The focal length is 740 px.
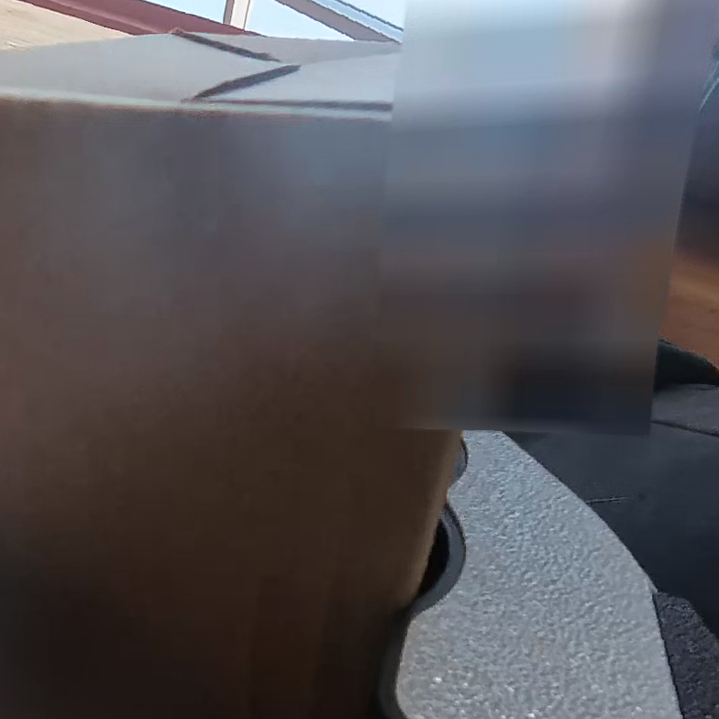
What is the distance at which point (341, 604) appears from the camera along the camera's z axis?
3.61 inches

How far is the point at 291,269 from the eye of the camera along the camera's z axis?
79mm

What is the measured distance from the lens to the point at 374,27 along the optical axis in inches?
132.71

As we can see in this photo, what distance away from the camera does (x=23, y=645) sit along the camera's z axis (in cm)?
10.0

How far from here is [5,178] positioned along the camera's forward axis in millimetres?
77
